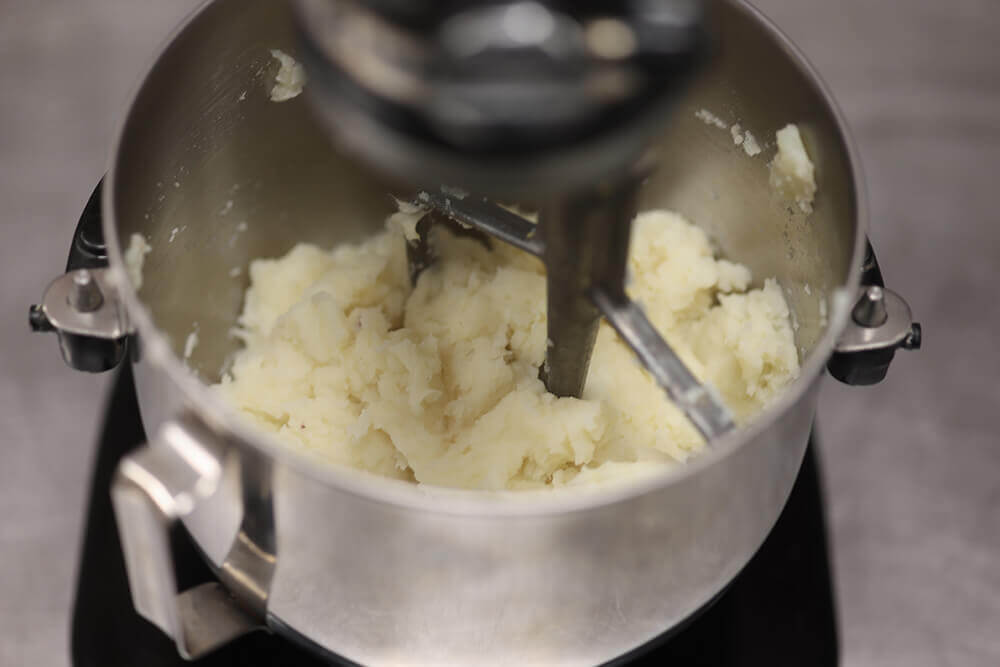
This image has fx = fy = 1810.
For the mashed potato at (x=487, y=357) versus the flat beater attachment at (x=578, y=285), the deeper object is the mashed potato.
Of the mixing bowl handle at (x=147, y=538) and point (x=531, y=337), the lower depth value goes to the mixing bowl handle at (x=147, y=538).
Point (x=348, y=86) lies at roughly 44.3 cm from the camera.
Point (x=635, y=443) has a depth from the camera of 63.0 cm.
Looking through the camera, point (x=601, y=123) is about 44.0 cm away.
